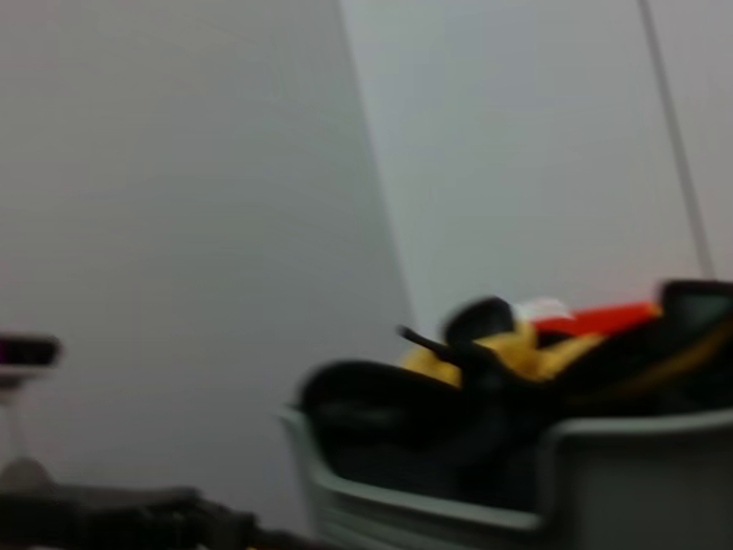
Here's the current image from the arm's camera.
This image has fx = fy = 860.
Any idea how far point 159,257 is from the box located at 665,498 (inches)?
Estimated: 23.3 inches.
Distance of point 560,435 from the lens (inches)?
Around 11.5 inches.
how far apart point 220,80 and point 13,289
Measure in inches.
That's roughly 10.8 inches.
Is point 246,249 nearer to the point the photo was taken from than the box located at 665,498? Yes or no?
No
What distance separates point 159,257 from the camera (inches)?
Depth: 30.9 inches.
